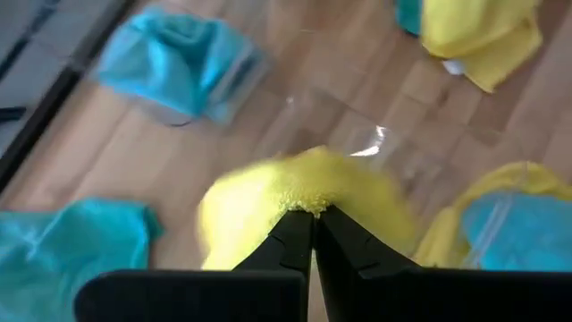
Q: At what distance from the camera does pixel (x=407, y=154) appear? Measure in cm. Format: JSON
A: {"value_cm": 36.2}
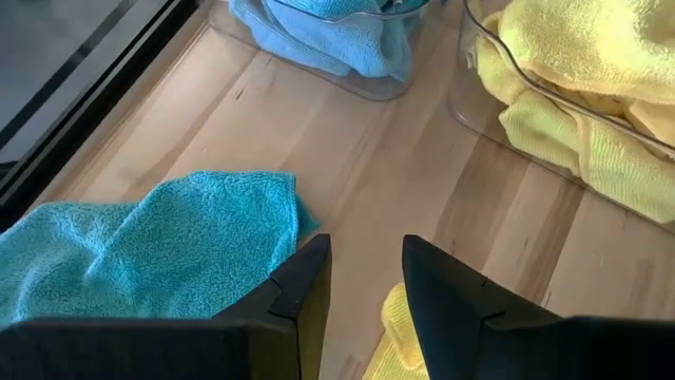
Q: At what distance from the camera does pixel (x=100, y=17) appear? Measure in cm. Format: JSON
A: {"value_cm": 163.8}
